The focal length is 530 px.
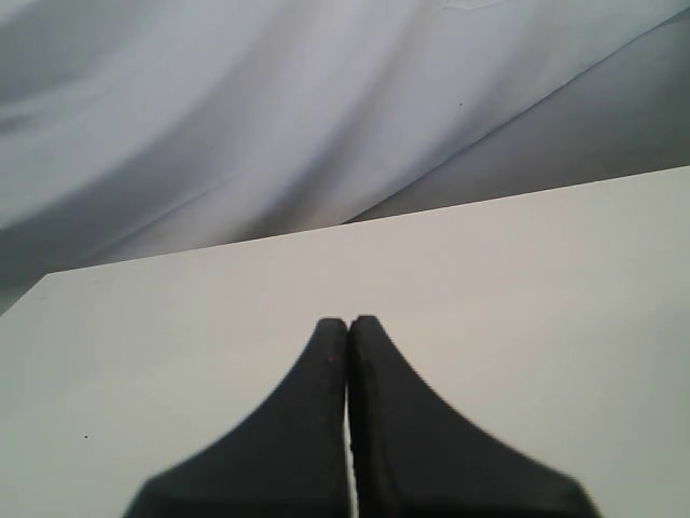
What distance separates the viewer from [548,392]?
0.377m

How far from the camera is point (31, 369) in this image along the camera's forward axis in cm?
54.9

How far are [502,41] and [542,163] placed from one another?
0.770ft

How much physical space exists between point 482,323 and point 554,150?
616 millimetres

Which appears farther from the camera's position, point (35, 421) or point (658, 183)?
point (658, 183)

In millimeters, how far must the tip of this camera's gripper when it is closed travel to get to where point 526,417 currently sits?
286

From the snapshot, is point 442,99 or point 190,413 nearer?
point 190,413

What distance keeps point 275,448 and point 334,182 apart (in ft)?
3.027

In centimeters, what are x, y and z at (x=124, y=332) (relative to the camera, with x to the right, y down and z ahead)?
(-23.7, 10.6, 57.8)

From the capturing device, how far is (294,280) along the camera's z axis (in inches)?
23.89

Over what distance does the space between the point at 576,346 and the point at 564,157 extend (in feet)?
2.125

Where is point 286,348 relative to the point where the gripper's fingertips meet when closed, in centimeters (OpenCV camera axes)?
(-5.5, 7.2, 37.1)

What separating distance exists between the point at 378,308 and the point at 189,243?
608 millimetres

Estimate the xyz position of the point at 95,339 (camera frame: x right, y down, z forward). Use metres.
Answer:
(-0.268, 0.112, 0.578)

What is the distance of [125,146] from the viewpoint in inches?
35.77

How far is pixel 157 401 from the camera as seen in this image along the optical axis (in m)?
0.460

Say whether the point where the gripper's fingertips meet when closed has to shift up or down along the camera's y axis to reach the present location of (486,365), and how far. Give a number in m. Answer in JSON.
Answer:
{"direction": "down", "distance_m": 0.069}

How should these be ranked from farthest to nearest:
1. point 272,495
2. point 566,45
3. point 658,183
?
point 566,45
point 658,183
point 272,495

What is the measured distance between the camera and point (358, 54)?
0.882 m

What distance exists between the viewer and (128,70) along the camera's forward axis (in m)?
0.876

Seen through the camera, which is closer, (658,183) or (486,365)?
(486,365)

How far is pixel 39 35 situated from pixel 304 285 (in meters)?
0.621

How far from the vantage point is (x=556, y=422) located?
1.158 ft

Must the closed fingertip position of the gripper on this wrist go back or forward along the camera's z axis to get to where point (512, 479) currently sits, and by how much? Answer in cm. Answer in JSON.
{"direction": "back", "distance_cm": 6.3}

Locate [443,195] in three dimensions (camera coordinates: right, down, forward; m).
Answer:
(0.190, -0.075, 1.007)

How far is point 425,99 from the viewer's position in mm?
918

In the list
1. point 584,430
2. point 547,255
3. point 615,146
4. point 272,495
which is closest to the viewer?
point 272,495
